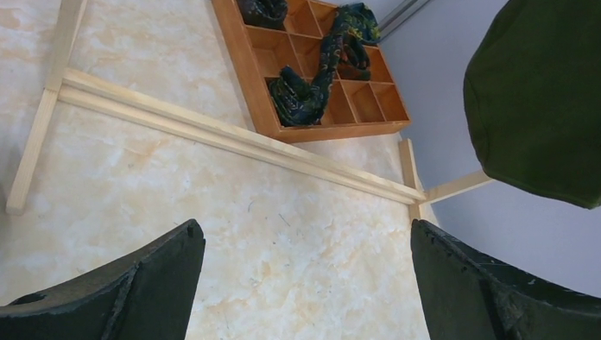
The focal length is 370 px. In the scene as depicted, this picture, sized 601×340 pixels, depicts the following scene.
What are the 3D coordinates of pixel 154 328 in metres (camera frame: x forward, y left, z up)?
(0.100, 0.040, -0.043)

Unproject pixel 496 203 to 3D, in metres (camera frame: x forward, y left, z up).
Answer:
(0.741, -0.396, -0.067)

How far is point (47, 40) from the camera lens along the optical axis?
16.49 inches

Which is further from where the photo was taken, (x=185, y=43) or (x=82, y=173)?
(x=185, y=43)

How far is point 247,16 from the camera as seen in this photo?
55.8cm

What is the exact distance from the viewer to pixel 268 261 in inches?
18.92

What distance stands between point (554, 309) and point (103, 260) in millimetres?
393

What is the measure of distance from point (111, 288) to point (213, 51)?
0.531m

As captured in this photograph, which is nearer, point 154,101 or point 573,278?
point 154,101

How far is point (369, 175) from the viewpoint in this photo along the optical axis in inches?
23.90

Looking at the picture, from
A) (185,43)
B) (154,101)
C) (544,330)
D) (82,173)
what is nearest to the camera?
(544,330)

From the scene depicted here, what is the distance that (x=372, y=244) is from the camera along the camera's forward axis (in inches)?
24.11

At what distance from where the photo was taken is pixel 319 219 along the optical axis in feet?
1.845

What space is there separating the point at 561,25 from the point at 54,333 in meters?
0.499

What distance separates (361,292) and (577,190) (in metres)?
0.313

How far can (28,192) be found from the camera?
352 millimetres

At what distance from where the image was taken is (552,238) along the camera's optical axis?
67.7 centimetres

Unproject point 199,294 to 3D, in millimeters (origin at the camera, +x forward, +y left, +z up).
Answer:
(411, 113, -139)

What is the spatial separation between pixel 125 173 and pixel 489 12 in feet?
2.297

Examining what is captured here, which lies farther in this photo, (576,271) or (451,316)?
(576,271)

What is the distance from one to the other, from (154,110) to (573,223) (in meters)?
0.709

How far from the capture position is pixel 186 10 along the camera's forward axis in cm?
56.0

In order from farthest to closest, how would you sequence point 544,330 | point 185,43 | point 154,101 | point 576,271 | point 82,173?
point 576,271, point 185,43, point 154,101, point 82,173, point 544,330
